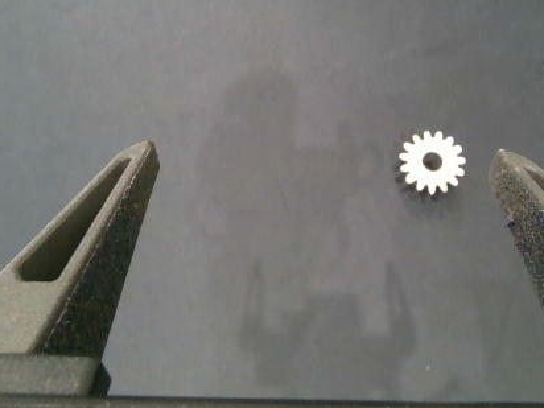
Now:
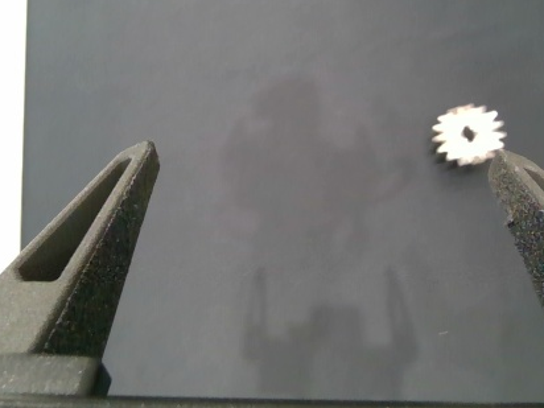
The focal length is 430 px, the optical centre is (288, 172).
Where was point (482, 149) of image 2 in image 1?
[444, 177]
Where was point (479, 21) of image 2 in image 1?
[434, 38]
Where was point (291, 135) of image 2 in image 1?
[250, 176]
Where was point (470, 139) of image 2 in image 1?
[431, 168]
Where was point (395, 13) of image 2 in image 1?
[347, 37]
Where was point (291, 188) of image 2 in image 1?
[255, 232]
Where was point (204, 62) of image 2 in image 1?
[152, 106]
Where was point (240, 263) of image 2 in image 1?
[210, 318]
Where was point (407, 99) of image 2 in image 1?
[367, 127]
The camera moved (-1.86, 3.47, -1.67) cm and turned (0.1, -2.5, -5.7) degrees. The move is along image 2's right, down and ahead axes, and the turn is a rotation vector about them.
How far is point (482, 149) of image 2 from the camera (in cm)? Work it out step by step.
Match in image 1: (444, 177)
Lens distortion: small
Without the rotation = (444, 177) rotated by (-0.1, 2.5, 5.7) degrees = (464, 195)
Parallax in y = 195 - 149 = 46 px
Pixels from centre = 195 - 172 = 23 px
Depth = (focal length * move down - pixels from centre * move ahead) / parallax = (430 * 3.47 - 23 * (-1.67)) / 46 = (1492.1 - (-38.41)) / 46 = 1530.51 / 46 = 33.3 cm
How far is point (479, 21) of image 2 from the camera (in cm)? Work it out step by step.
Match in image 1: (434, 38)
Lens distortion: small
Without the rotation = (434, 38) rotated by (-0.1, 2.5, 5.7) degrees = (468, 53)
Parallax in y = 53 - 21 = 32 px
Pixels from centre = 53 - 172 = -119 px
Depth = (focal length * move down - pixels from centre * move ahead) / parallax = (430 * 3.47 - (-119) * (-1.67)) / 32 = (1492.1 - 198.73) / 32 = 1293.37 / 32 = 40.4 cm
